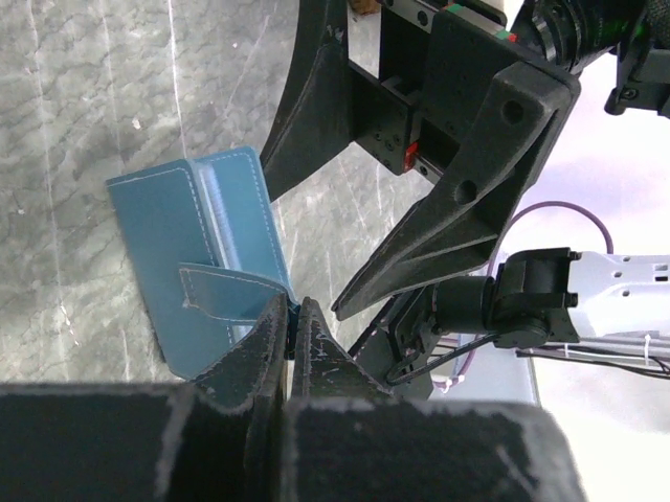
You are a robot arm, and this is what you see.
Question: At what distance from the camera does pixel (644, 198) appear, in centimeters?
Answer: 61.2 cm

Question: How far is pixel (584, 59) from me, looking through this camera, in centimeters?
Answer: 22.0 cm

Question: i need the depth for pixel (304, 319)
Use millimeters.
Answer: 118 mm

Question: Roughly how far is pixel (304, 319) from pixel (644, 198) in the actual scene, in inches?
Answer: 25.7 in

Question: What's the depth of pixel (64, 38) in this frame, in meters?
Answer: 0.208 m

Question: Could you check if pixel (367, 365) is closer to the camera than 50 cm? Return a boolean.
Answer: True

